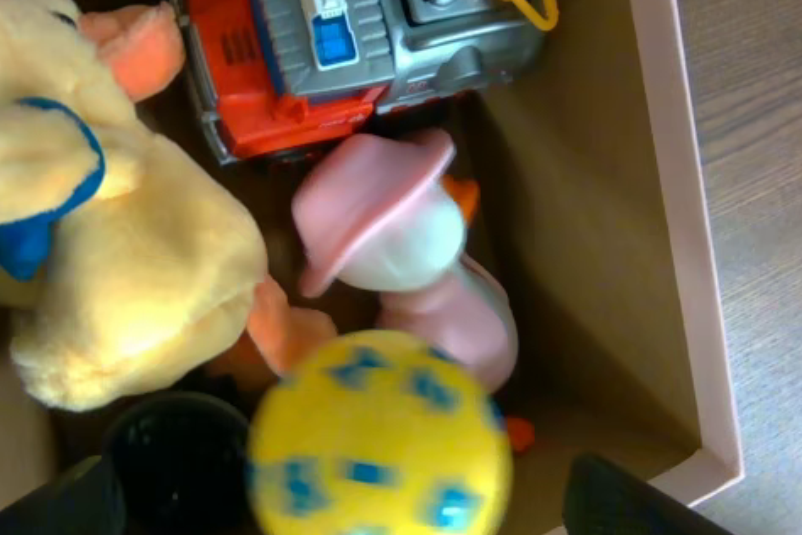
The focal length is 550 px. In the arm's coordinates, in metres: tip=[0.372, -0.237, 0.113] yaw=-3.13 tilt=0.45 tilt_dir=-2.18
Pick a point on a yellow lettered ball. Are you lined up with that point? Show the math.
Yellow lettered ball: at (381, 451)
Where the gripper would land: (321, 451)
Gap right in the image ≈ 0.011 m
Gap up in the image ≈ 0.001 m
Image right, in the arm's axes = (cos(yaw), sin(yaw)) = (cos(-3.13), sin(-3.13)) = (-1.000, -0.012)
Image up, in the arm's axes = (-sin(yaw), cos(yaw)) = (0.012, -1.000)
Move = gap right × image right + gap up × image up = 0.011 × (-1.000, -0.012) + 0.001 × (0.012, -1.000) = (-0.011, -0.001) m
Goal = tip + move = (0.372, -0.237) + (-0.011, -0.001) = (0.361, -0.238) m
Distance to move = √((-0.011)² + (-0.001)²) = 0.011 m
Lined up (within 0.02 m)? 0.011 < 0.02, so yes
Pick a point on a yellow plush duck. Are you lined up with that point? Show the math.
Yellow plush duck: at (68, 190)
Where the gripper would land: (321, 451)
Gap right in the image ≈ -0.049 m
Gap up in the image ≈ 0.053 m
Image right, in the arm's axes = (cos(yaw), sin(yaw)) = (cos(-3.13), sin(-3.13)) = (-1.000, -0.012)
Image up, in the arm's axes = (-sin(yaw), cos(yaw)) = (0.012, -1.000)
Move = gap right × image right + gap up × image up = -0.049 × (-1.000, -0.012) + 0.053 × (0.012, -1.000) = (0.050, -0.052) m
Goal = tip + move = (0.372, -0.237) + (0.050, -0.052) = (0.422, -0.289) m
Distance to move = √(0.050² + (-0.052)²) = 0.072 m
Lined up (within 0.02 m)? 0.072 ≥ 0.02, so no
